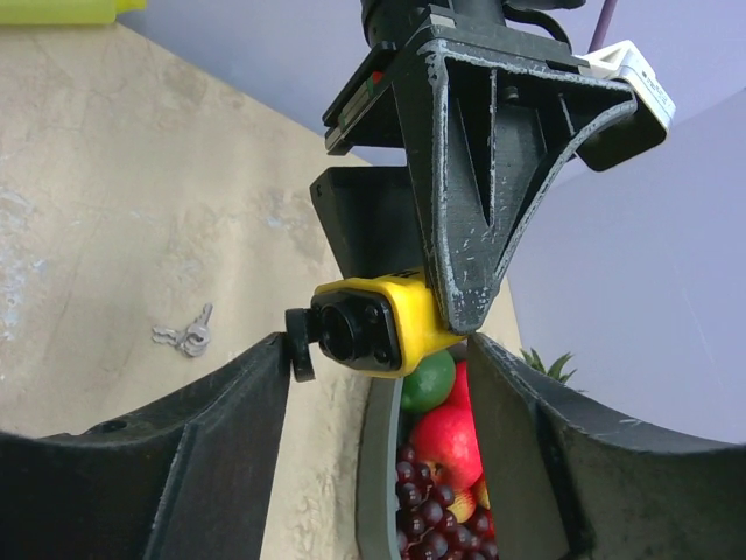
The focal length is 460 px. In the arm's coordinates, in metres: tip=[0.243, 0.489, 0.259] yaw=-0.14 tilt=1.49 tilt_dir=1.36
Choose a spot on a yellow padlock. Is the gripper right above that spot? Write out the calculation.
Yellow padlock: pixel (379, 321)
Going straight down, the gripper lands at: (377, 342)
Error right in the image ≈ -0.015 m
Error up in the image ≈ -0.004 m
Image right, in the arm's axes = (cos(yaw), sin(yaw)) = (cos(-0.14), sin(-0.14)) = (0.990, -0.140)
Image up, in the arm's axes = (-sin(yaw), cos(yaw)) = (0.140, 0.990)
Move = error right × image right + error up × image up = -0.015 × (0.990, -0.140) + (-0.004) × (0.140, 0.990) = (-0.015, -0.002) m
New position = tip + move = (0.243, 0.489) + (-0.015, -0.002) = (0.228, 0.487) m
Distance to move = √((-0.015)² + (-0.002)²) = 0.015 m
Lined up (within 0.02 m)? 0.015 < 0.02, so yes
